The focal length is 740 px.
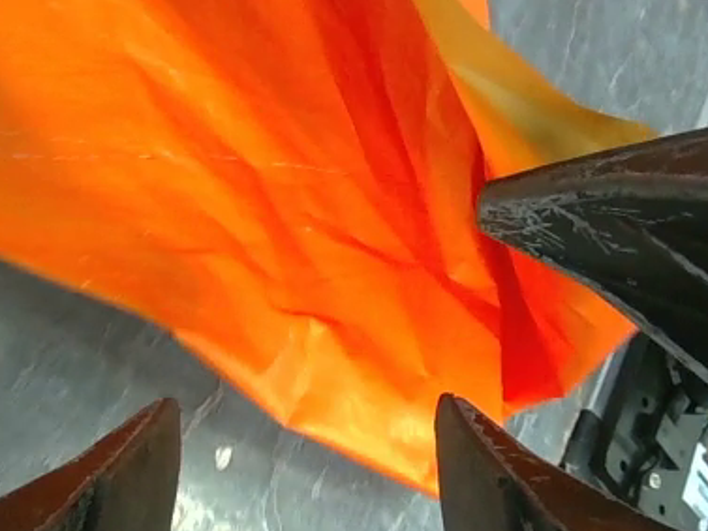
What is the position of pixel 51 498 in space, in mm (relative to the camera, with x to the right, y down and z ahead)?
(-39, 30, 90)

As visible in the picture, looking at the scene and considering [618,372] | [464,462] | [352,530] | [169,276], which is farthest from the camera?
[618,372]

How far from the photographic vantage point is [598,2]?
1.477ft

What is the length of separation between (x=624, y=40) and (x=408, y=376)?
314 mm

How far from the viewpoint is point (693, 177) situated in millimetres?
118

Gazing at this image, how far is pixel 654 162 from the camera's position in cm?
12.7

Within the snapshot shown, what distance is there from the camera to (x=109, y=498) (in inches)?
3.71

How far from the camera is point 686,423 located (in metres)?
0.41

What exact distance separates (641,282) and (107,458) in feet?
0.35

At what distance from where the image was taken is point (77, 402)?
0.22 m

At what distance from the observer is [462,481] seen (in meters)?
0.12

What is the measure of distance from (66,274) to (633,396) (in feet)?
0.99

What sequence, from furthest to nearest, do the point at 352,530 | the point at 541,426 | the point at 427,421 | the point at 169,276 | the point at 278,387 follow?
the point at 541,426 > the point at 352,530 > the point at 427,421 > the point at 278,387 > the point at 169,276

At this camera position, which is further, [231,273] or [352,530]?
[352,530]

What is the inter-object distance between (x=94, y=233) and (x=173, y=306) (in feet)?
0.09

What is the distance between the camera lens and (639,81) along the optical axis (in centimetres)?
46.4

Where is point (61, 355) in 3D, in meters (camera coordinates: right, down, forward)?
(-0.089, 0.027, 0.216)

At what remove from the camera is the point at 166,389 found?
0.772ft

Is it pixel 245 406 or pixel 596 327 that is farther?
pixel 245 406

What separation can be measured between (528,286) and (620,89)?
262mm

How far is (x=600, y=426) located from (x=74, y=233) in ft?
0.95

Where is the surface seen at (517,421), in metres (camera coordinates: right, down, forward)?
(0.075, 0.072, 0.338)

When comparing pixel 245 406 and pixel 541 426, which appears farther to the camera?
pixel 541 426
